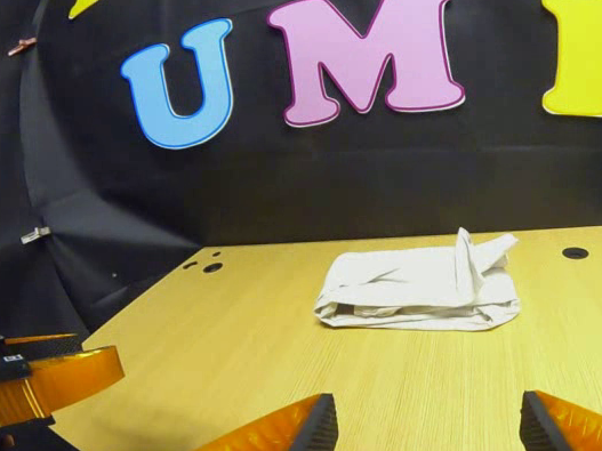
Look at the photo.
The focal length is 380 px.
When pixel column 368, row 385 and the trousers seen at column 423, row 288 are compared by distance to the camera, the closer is pixel column 368, row 385.
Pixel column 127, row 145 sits 918mm from the camera.
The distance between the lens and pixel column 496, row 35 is 523mm.
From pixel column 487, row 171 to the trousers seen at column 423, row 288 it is 340mm.
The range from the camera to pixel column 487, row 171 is 677mm.
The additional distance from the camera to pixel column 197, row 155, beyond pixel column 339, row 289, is 282mm.
